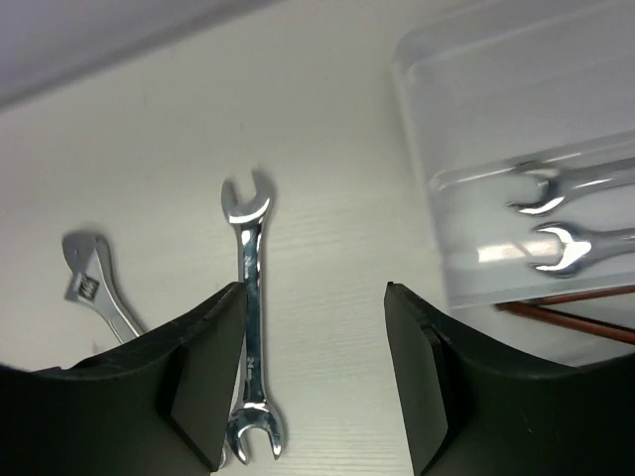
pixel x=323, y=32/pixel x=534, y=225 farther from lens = pixel x=323, y=32
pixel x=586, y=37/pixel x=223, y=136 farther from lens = pixel x=223, y=136
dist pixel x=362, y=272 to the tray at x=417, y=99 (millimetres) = 125
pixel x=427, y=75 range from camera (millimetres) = 265
